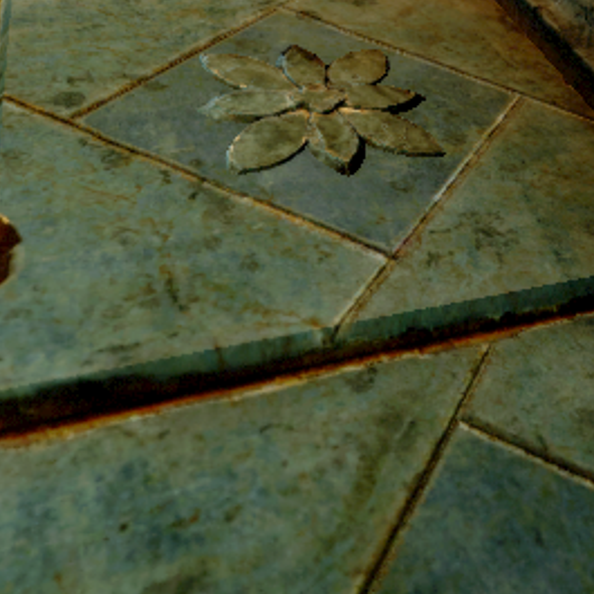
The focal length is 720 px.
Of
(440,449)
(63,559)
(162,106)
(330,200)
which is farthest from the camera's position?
(162,106)

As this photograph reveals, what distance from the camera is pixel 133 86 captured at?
1.15 m

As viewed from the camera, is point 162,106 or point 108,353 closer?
point 108,353

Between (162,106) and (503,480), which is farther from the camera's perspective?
(162,106)

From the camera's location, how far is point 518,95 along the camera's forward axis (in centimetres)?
121

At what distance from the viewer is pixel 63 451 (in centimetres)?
80

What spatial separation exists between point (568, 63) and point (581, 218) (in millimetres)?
547

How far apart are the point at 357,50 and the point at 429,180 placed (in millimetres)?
379

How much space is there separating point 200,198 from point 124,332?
228mm

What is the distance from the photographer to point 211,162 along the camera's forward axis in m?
1.04

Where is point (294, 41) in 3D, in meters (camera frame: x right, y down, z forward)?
(0.00, -0.47, 1.28)

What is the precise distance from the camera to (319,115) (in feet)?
3.66

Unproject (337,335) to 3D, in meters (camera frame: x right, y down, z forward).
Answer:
(0.05, 0.04, 0.86)

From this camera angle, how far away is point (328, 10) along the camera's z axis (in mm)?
1374

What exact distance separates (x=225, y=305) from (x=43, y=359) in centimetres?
18

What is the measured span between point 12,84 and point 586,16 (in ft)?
3.49

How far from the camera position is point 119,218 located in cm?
96

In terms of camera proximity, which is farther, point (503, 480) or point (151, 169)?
point (151, 169)

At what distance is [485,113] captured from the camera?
117 centimetres

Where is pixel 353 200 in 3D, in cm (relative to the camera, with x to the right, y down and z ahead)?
(8, -14, 100)

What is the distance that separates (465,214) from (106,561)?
1.91ft

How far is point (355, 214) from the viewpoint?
982 mm

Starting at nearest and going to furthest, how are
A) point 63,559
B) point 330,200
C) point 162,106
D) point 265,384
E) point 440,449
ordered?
point 63,559 → point 440,449 → point 265,384 → point 330,200 → point 162,106
